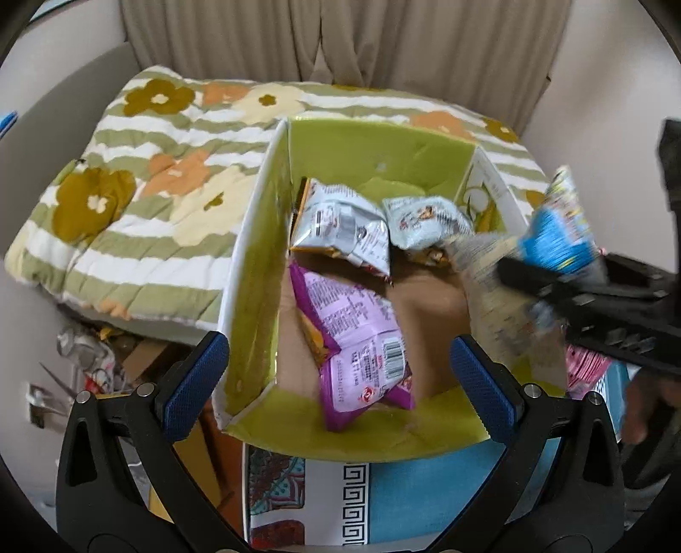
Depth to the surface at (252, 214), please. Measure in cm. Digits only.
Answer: 20.0
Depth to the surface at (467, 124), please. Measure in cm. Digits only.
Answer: 97.1
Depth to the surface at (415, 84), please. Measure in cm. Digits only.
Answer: 101.4
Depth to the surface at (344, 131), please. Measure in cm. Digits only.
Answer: 29.1
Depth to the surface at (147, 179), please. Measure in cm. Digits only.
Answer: 58.2
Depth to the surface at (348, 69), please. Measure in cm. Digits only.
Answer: 90.5
